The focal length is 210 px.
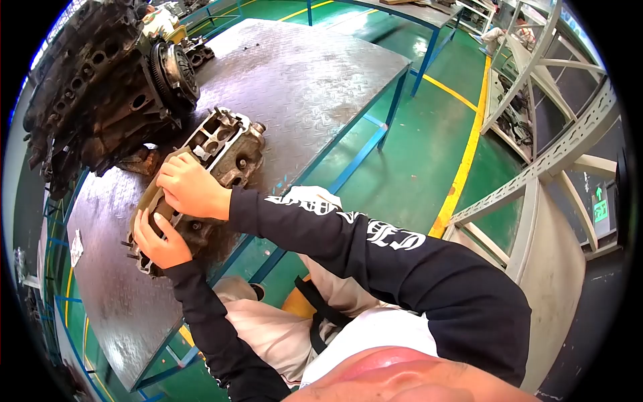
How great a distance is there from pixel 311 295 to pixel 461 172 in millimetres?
1268

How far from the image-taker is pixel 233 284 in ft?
1.972

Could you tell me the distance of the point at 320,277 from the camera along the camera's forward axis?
41.2 centimetres

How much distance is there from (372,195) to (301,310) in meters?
0.785

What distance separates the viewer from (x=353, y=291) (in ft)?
1.290

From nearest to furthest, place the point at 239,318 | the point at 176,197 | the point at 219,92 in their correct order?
the point at 176,197, the point at 239,318, the point at 219,92

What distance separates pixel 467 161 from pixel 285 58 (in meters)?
1.357

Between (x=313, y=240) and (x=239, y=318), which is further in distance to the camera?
(x=239, y=318)

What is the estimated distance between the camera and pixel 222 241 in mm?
437

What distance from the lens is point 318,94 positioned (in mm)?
562

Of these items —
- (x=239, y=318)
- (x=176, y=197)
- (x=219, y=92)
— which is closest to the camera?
(x=176, y=197)

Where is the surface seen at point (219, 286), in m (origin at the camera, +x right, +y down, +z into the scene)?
(-0.283, 0.251, 0.508)

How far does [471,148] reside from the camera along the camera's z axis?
4.040ft

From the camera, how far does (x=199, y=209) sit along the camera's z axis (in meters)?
0.280

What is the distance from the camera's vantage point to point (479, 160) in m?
1.186

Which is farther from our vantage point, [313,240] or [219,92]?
[219,92]

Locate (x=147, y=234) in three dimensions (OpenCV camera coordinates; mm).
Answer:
(-283, 59, 253)

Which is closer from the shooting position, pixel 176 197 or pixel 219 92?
pixel 176 197

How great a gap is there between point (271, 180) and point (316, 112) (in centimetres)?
23.3

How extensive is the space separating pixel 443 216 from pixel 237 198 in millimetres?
1177

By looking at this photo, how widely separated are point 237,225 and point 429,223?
111.6 cm

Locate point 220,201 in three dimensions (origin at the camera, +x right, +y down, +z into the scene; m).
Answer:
(-0.152, 0.003, 0.296)

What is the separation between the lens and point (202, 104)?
1.994 feet
